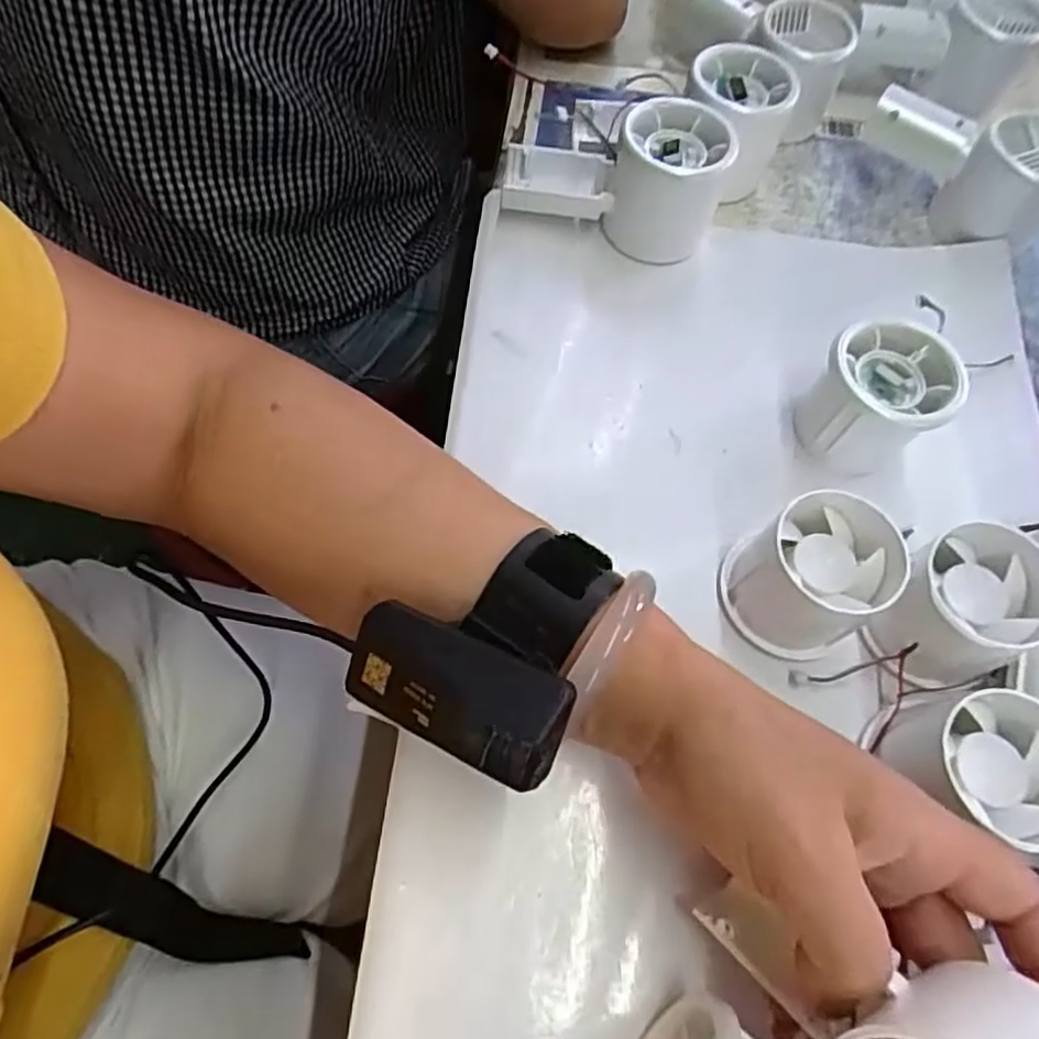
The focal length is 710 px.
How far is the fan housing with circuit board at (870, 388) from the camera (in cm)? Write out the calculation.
Endpoints: (797, 441), (947, 341)
Physical span ~ 8.2 cm
Apparent span = sqrt((947 - 797)**2 + (441 - 341)**2) = 180 px
Distance from the camera = focal length * physical span / apparent span = 710 * 8.2 / 180 = 32.3 cm
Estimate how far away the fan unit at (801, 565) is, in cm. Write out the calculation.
Endpoints: (737, 632), (887, 516)
Physical span ~ 7.6 cm
Apparent span = sqrt((887 - 737)**2 + (632 - 516)**2) = 190 px
Distance from the camera = focal length * physical span / apparent span = 710 * 7.6 / 190 = 28.4 cm
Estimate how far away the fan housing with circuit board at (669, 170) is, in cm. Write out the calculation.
Endpoints: (694, 100), (632, 259)
Physical span ~ 9.0 cm
Apparent span = sqrt((694 - 632)**2 + (259 - 100)**2) = 171 px
Distance from the camera = focal length * physical span / apparent span = 710 * 9.0 / 171 = 37.4 cm
